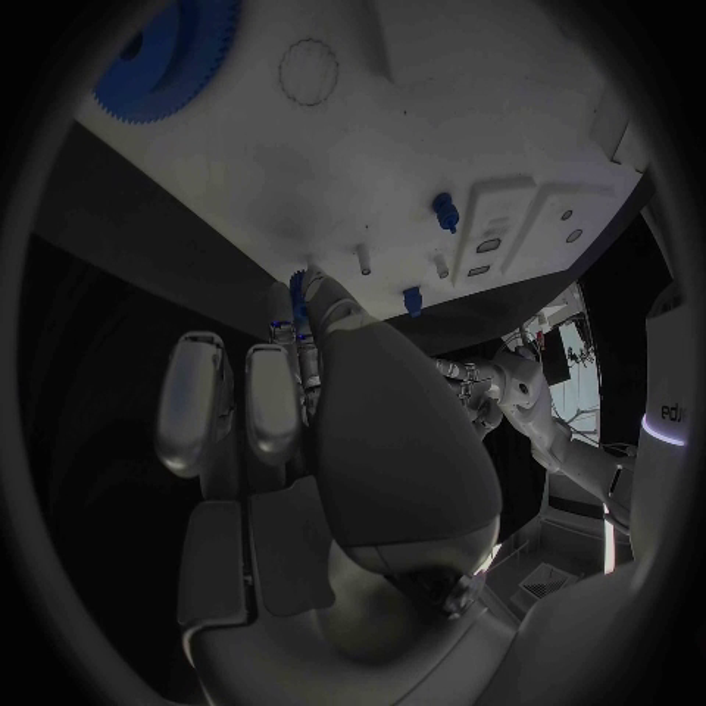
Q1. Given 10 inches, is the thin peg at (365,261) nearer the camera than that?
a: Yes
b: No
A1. a: Yes

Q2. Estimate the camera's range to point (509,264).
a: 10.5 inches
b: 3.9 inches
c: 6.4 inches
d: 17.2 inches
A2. c: 6.4 inches

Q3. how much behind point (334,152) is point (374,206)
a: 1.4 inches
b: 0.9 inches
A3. a: 1.4 inches

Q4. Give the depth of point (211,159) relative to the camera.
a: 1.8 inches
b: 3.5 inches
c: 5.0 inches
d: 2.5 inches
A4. d: 2.5 inches

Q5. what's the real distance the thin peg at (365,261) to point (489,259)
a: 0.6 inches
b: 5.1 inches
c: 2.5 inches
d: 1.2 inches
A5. b: 5.1 inches

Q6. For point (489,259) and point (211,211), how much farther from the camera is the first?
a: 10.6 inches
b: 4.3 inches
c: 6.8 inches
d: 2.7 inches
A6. d: 2.7 inches

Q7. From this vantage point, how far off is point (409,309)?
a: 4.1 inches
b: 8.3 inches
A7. b: 8.3 inches

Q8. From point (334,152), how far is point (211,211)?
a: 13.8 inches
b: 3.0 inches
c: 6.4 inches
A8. b: 3.0 inches

